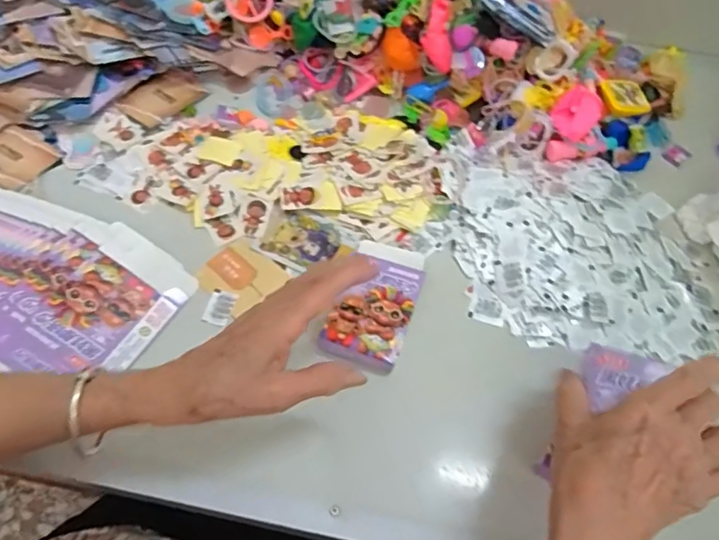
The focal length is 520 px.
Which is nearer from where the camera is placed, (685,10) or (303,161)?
(303,161)

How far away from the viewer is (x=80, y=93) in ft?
1.808

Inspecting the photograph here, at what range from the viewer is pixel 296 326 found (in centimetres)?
32.1

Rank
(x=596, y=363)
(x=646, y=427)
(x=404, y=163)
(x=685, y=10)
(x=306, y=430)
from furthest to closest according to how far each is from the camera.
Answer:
(x=685, y=10) → (x=404, y=163) → (x=306, y=430) → (x=596, y=363) → (x=646, y=427)

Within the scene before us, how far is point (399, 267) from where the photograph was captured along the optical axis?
0.459 meters

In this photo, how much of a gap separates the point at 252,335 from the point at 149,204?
0.261 metres

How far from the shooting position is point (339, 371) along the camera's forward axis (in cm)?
33.7

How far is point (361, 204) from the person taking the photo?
504 millimetres

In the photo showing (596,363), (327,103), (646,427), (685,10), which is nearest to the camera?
(646,427)

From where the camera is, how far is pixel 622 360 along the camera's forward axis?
0.355m

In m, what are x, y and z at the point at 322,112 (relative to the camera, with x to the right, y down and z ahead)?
(-0.041, -0.172, 0.579)

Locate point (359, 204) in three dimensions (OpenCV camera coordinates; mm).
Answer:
(0, -63, 504)

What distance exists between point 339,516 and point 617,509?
0.190 metres

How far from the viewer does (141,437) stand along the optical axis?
0.388 metres

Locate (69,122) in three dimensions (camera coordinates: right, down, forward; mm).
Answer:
(-298, -152, 545)

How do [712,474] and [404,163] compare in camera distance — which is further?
[404,163]

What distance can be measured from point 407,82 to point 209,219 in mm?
269

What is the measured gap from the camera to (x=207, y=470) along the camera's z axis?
1.271 ft

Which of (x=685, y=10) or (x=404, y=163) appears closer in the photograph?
(x=404, y=163)

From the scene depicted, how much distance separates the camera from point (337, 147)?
53.2 centimetres

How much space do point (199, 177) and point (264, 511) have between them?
0.316 metres

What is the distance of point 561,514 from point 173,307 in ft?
1.102

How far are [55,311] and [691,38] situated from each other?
0.797 metres
